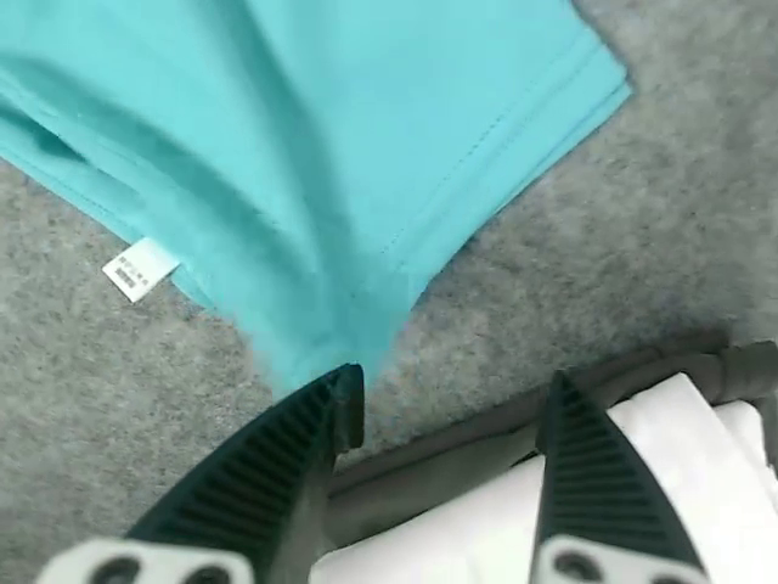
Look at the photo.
the small white label_width: 0.015 metres
depth to the small white label: 0.183 metres
